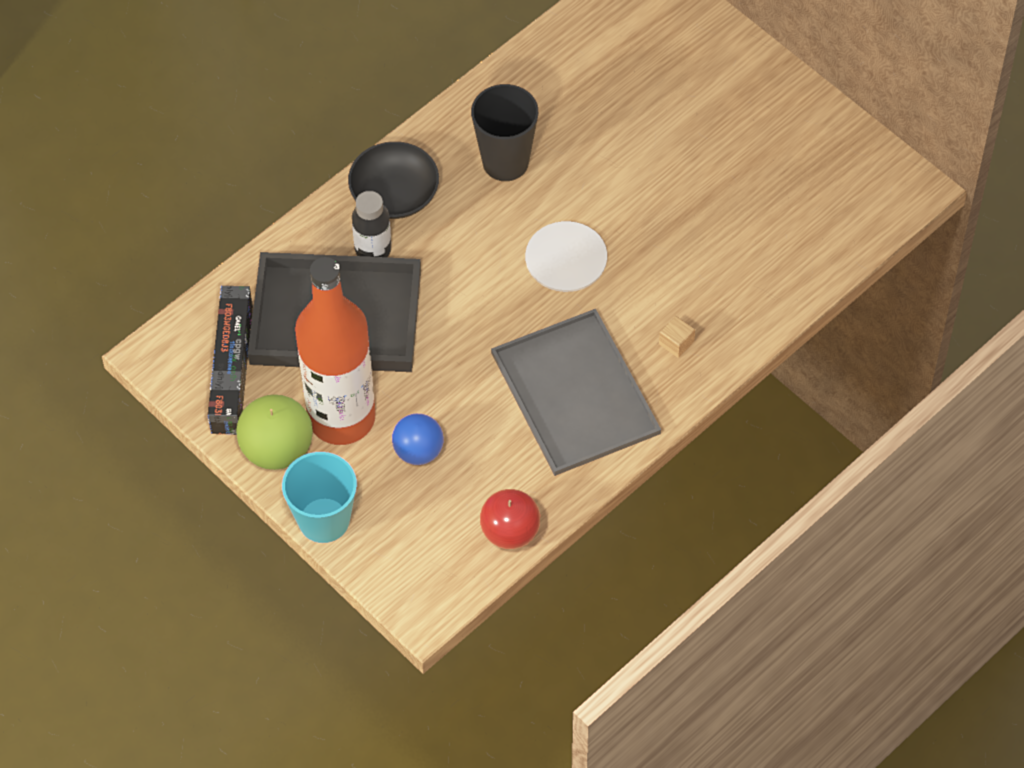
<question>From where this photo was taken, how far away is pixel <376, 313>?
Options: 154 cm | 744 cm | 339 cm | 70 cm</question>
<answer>339 cm</answer>
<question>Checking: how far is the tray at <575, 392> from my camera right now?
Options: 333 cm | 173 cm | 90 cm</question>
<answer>333 cm</answer>
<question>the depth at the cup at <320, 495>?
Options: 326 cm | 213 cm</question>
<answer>326 cm</answer>
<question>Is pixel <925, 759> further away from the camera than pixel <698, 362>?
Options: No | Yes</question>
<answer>Yes</answer>
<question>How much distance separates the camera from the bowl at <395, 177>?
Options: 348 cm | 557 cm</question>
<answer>348 cm</answer>
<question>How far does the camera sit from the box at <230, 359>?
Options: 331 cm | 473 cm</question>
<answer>331 cm</answer>
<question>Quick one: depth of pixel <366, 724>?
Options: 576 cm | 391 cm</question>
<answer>391 cm</answer>
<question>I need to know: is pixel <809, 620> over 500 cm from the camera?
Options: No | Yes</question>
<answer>No</answer>
